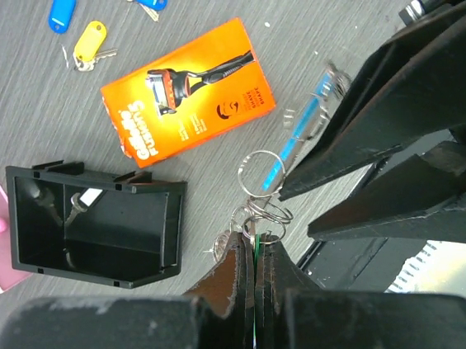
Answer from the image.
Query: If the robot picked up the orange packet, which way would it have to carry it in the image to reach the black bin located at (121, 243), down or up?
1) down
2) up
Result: 1
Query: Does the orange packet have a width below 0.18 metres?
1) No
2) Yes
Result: 2
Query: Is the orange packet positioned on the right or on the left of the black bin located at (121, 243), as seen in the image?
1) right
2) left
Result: 1
